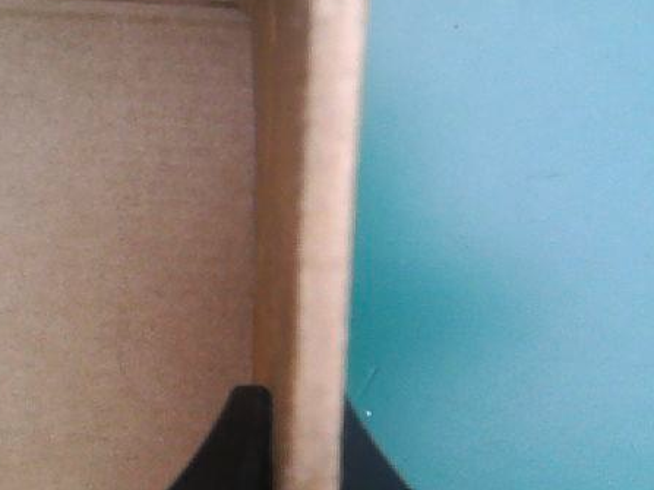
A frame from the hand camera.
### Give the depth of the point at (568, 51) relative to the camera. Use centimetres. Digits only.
16.3

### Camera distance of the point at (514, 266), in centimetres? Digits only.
16.9

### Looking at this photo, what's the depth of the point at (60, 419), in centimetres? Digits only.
16.6

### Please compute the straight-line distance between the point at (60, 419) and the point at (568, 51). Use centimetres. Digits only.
14.2

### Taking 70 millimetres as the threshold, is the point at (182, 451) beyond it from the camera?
yep

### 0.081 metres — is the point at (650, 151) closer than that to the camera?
nope

